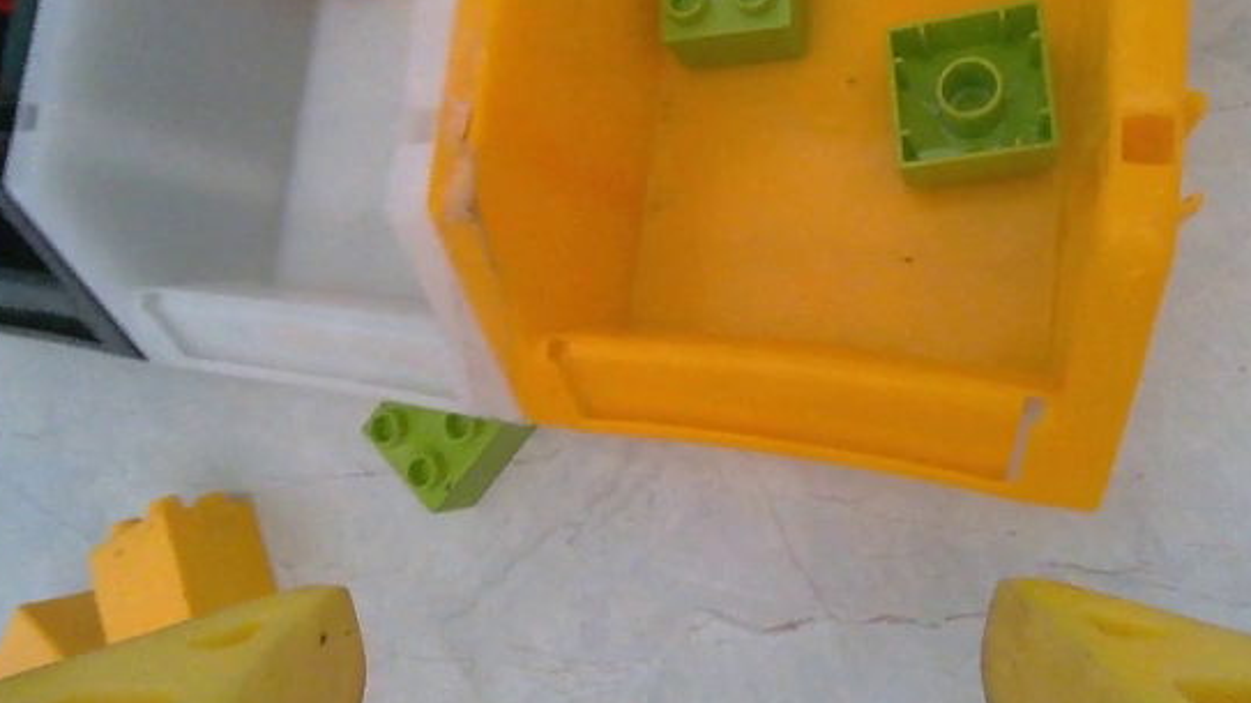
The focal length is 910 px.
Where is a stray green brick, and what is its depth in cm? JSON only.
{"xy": [438, 446], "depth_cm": 23.1}
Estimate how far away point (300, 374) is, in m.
0.23
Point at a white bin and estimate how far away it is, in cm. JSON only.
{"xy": [206, 150], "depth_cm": 25.2}
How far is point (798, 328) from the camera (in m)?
0.21
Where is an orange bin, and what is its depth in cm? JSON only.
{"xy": [793, 392], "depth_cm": 17.5}
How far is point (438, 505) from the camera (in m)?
0.23
